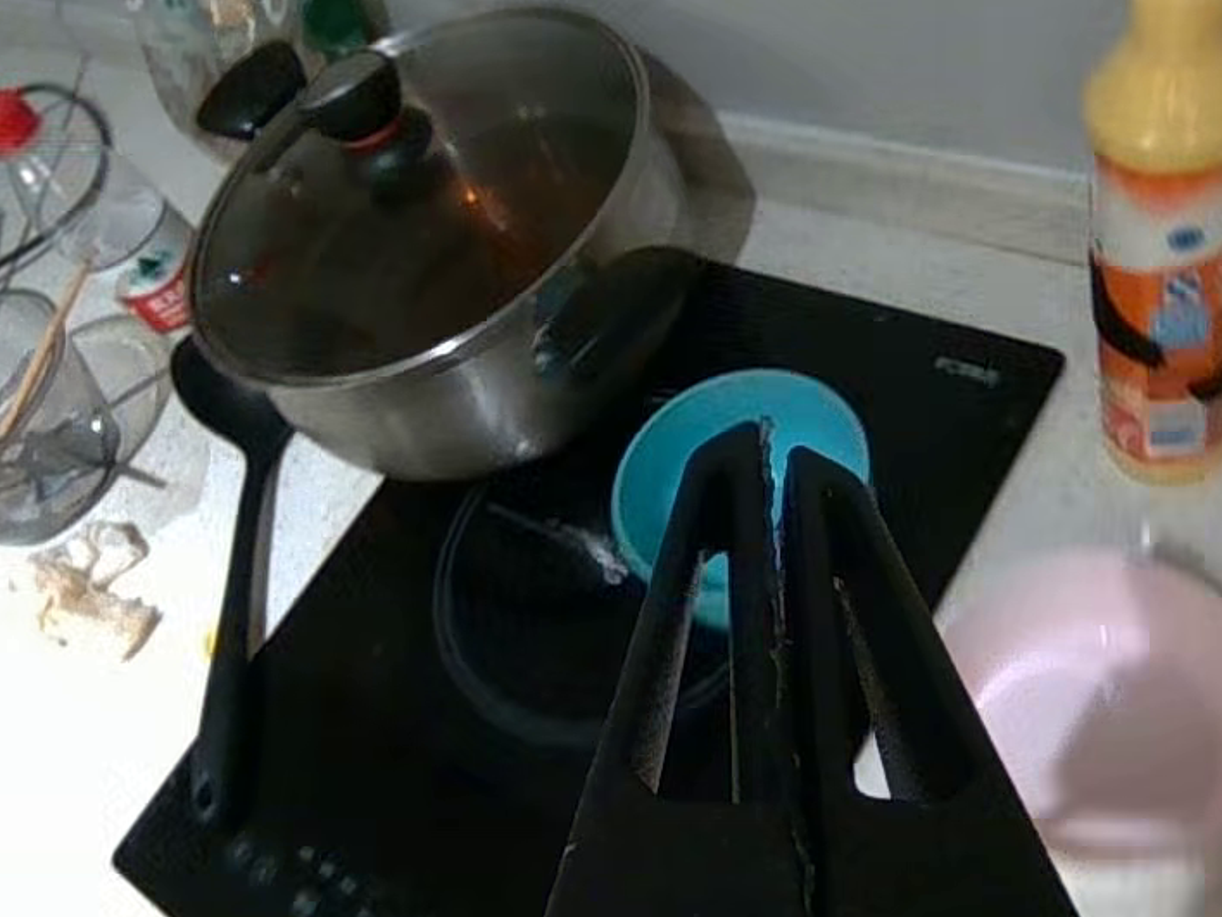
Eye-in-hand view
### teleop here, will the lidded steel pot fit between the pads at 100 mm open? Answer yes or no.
No.

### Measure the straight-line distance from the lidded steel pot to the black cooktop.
About 244 mm, straight-line.

